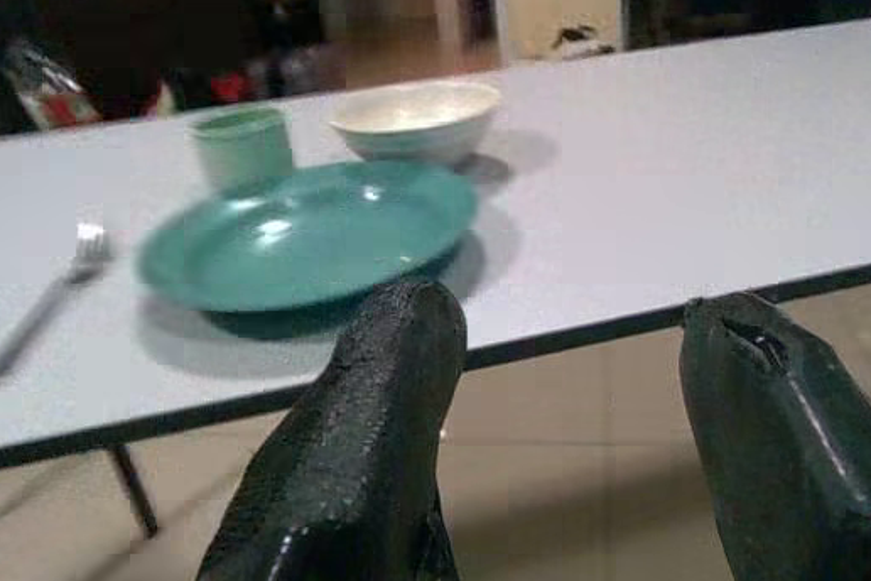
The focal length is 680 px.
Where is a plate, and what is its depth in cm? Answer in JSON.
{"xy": [330, 232], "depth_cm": 49.5}
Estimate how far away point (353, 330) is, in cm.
8.1
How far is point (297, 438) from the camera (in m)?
0.07
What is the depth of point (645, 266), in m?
0.43
